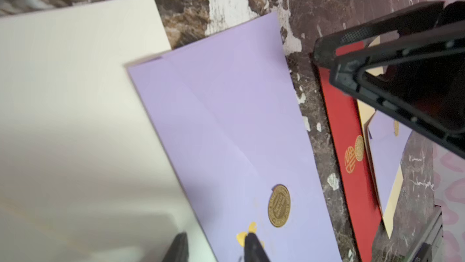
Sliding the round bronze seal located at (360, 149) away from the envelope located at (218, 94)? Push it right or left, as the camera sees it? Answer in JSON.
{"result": "right"}
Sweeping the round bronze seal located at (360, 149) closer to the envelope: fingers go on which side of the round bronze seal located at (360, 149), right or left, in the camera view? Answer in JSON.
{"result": "right"}
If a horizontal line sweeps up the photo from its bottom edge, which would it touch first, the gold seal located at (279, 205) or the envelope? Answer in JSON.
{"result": "the gold seal"}
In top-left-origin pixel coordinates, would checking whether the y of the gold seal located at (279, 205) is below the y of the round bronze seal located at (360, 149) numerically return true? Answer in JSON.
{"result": "no"}
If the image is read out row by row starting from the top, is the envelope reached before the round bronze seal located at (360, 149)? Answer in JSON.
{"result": "yes"}
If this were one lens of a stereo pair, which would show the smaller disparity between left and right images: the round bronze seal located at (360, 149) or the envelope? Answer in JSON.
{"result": "the round bronze seal"}
